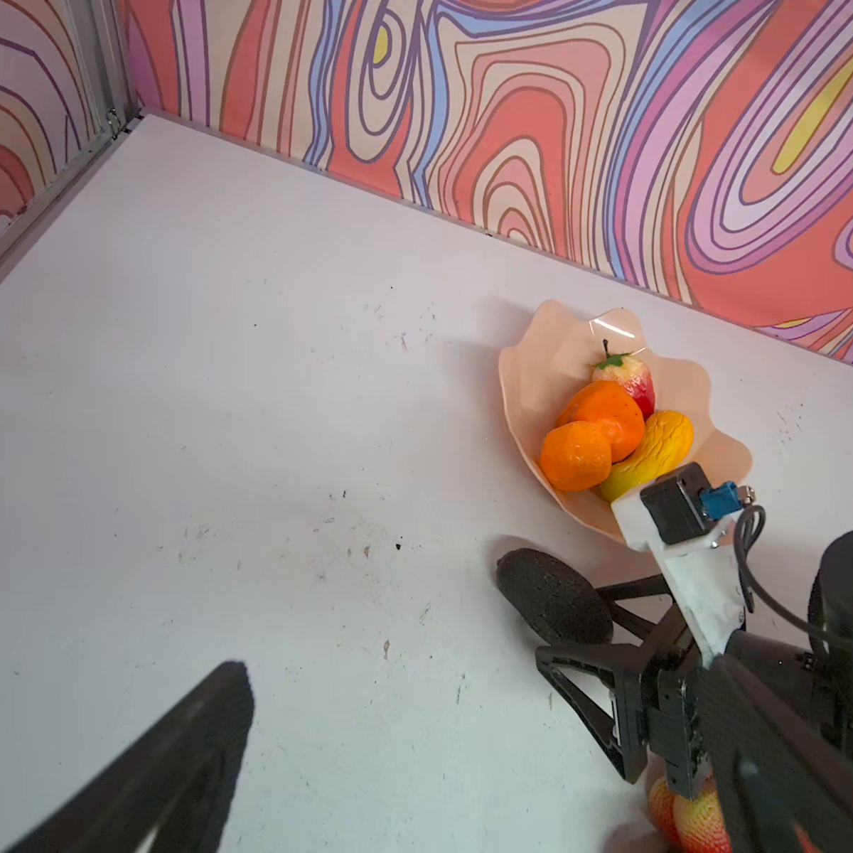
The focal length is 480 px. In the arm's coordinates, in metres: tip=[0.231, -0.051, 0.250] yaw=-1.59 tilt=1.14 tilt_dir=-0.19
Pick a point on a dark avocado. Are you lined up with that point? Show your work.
Dark avocado: pixel (554, 595)
Spot straight below the gripper: (317, 766)
Error right in the image: about 0.146 m
Error up in the image: about 0.095 m
Image right, in the arm's axes = (cos(yaw), sin(yaw)) = (cos(-1.59), sin(-1.59)) = (-0.019, -1.000)
Image up, in the arm's axes = (-sin(yaw), cos(yaw)) = (1.000, -0.019)
Move = error right * image right + error up * image up = 0.146 * (-0.019, -1.000) + 0.095 * (1.000, -0.019) = (0.092, -0.148) m
New position = tip + move = (0.231, -0.051) + (0.092, -0.148) = (0.323, -0.199) m
Distance to move = sqrt(0.092^2 + (-0.148)^2) = 0.174 m
Lined up (within 0.02 m)? 0.174 >= 0.02, so no
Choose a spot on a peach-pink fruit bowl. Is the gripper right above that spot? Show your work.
Peach-pink fruit bowl: pixel (529, 355)
Spot straight below the gripper: (317, 766)
Error right in the image: about 0.136 m
Error up in the image: about 0.299 m
Image right, in the arm's axes = (cos(yaw), sin(yaw)) = (cos(-1.59), sin(-1.59)) = (-0.019, -1.000)
Image up, in the arm's axes = (-sin(yaw), cos(yaw)) = (1.000, -0.019)
Move = error right * image right + error up * image up = 0.136 * (-0.019, -1.000) + 0.299 * (1.000, -0.019) = (0.296, -0.142) m
New position = tip + move = (0.231, -0.051) + (0.296, -0.142) = (0.527, -0.193) m
Distance to move = sqrt(0.296^2 + (-0.142)^2) = 0.328 m
Lined up (within 0.02 m)? 0.328 >= 0.02, so no
